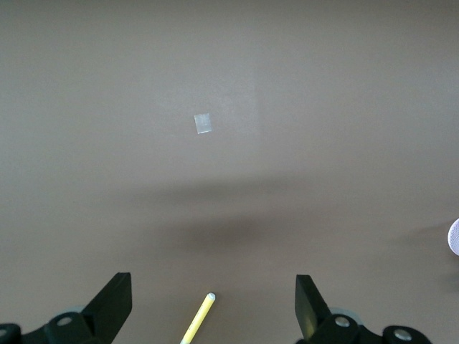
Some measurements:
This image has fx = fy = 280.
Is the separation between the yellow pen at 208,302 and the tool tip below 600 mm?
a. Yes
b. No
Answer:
a. Yes
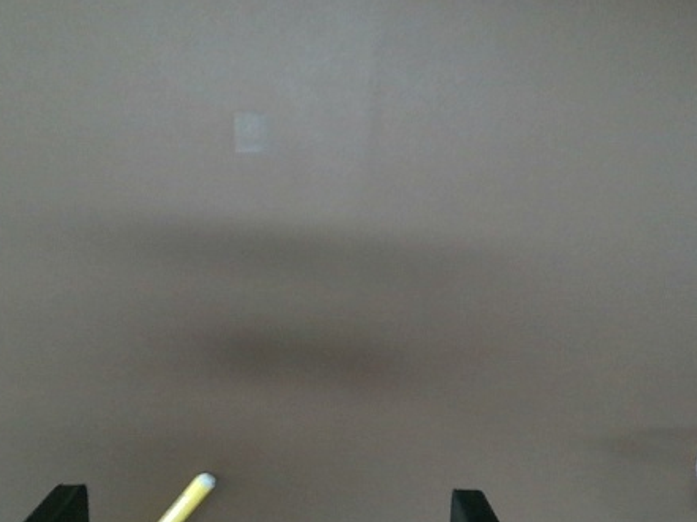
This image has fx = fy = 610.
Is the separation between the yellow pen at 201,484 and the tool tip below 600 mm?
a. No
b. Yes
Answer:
b. Yes
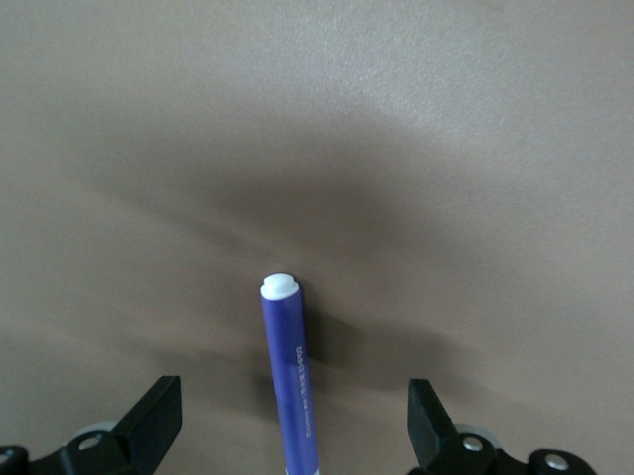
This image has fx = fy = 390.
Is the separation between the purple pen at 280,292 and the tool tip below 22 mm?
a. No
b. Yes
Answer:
a. No
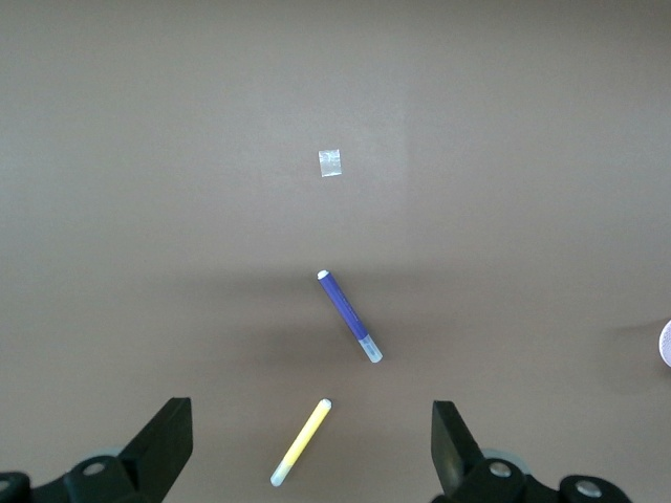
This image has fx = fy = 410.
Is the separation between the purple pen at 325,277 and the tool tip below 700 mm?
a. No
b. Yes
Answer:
b. Yes
